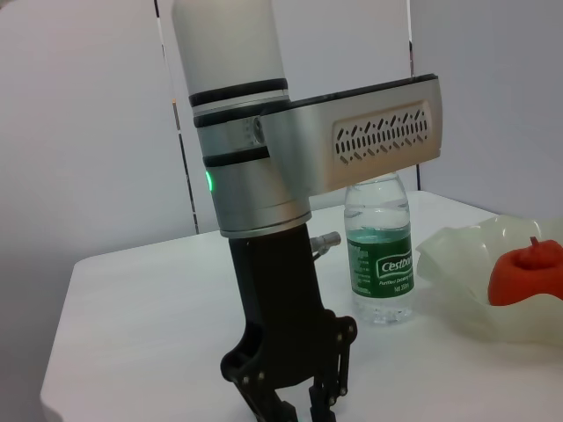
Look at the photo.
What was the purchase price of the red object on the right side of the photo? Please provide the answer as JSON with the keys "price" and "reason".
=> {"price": null, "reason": "The purchase price cannot be determined from the photo."}
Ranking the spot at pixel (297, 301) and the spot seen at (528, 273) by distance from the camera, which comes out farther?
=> spot seen at (528, 273)
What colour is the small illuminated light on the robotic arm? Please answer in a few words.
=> It is green.
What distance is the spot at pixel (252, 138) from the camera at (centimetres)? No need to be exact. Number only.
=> 29
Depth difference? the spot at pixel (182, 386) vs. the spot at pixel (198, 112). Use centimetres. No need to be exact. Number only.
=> 15
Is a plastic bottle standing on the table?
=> Yes, it is.
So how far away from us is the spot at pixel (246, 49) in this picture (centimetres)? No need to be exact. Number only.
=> 29
